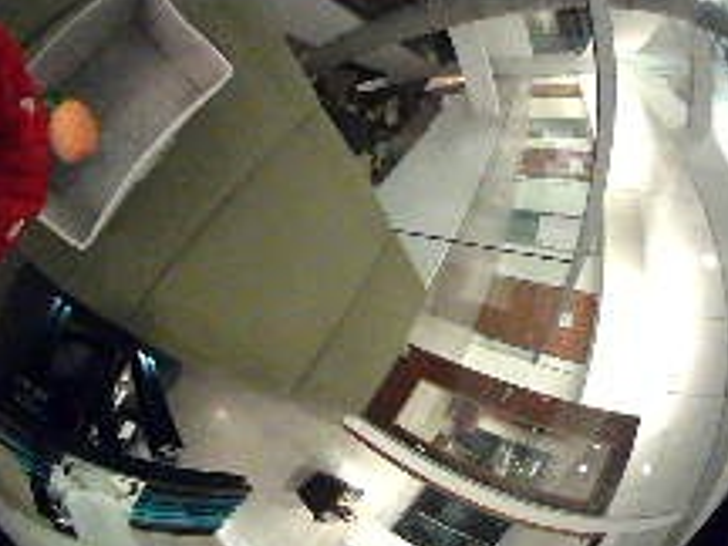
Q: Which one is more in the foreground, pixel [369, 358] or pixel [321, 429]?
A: pixel [369, 358]
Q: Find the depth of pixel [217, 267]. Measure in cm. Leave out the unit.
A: 52.8
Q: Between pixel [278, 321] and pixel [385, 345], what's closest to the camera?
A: pixel [278, 321]
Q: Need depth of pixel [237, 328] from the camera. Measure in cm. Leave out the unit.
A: 60.6
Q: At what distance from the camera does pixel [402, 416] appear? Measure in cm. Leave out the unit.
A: 191.5
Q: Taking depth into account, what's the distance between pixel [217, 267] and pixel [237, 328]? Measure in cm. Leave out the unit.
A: 17.2
